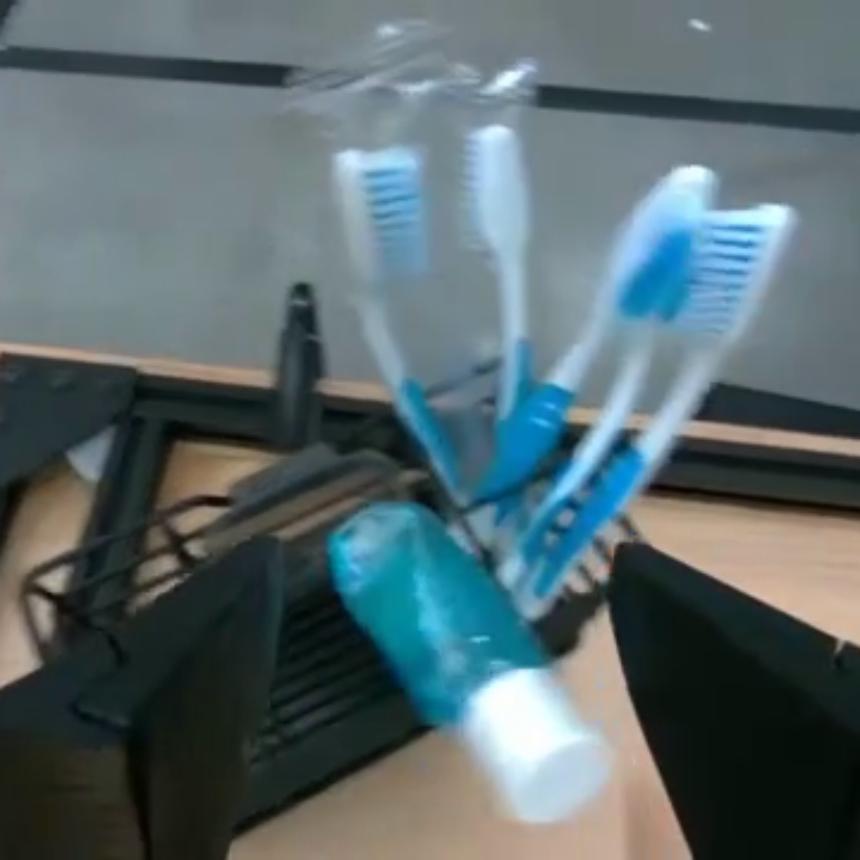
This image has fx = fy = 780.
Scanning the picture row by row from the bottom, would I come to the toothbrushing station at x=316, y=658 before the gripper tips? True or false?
True.
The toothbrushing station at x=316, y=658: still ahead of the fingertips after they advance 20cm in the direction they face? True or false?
false
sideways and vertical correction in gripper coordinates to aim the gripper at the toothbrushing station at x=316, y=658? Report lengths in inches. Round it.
To center the toothbrushing station at x=316, y=658 on the tool axis, the gripper moves 1in to the left and 4in down.
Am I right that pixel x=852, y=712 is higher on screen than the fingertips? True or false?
False.
